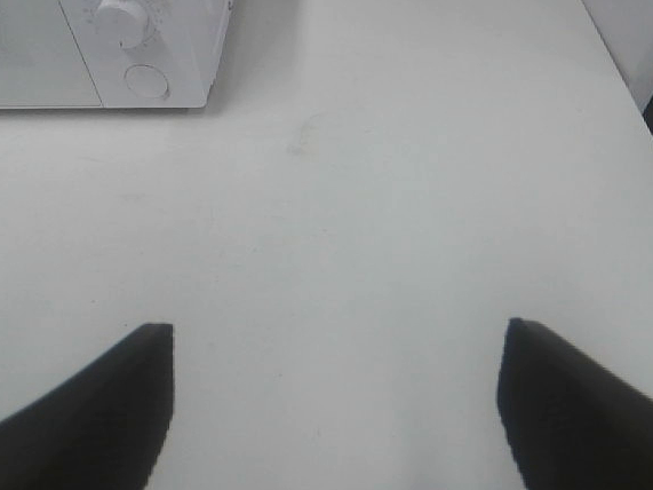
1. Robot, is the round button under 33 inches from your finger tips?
Yes.
